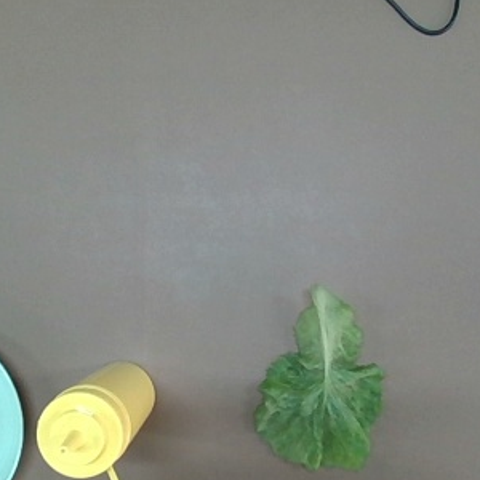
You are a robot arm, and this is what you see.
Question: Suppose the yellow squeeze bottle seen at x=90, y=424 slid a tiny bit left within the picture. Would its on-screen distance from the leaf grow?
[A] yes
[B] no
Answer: A

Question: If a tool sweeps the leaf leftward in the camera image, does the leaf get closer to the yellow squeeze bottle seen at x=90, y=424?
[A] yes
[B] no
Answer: A

